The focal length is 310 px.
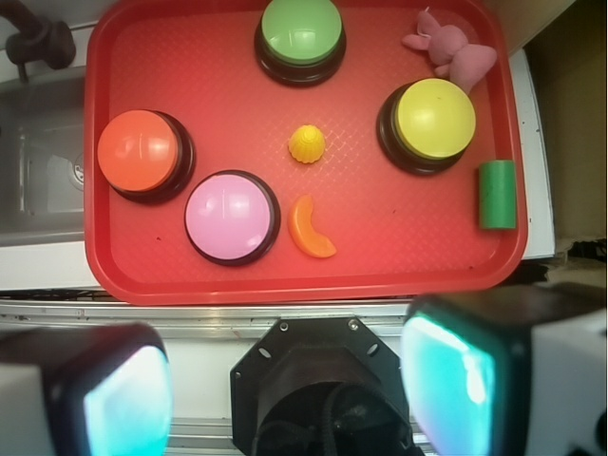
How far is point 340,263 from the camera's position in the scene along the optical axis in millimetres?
290

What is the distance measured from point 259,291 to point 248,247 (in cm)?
4.4

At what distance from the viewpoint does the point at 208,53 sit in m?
0.30

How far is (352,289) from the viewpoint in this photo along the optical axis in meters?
0.28

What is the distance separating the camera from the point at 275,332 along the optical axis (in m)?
0.28

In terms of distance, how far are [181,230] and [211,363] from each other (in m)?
0.12

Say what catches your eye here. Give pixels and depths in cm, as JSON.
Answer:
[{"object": "yellow button", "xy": [434, 118], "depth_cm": 26.3}, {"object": "red tray", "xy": [191, 275], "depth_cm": 28.7}]

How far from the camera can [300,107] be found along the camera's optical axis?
0.29 m

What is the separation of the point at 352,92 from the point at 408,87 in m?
0.05

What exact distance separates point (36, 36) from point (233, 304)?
1.047 ft

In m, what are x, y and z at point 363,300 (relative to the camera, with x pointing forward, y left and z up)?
(0.287, -0.068, -0.062)

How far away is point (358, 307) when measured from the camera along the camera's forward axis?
0.939ft

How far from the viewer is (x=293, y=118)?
294 mm

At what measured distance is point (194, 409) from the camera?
28.1cm

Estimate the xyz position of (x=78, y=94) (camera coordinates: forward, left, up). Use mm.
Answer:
(297, 211, 138)
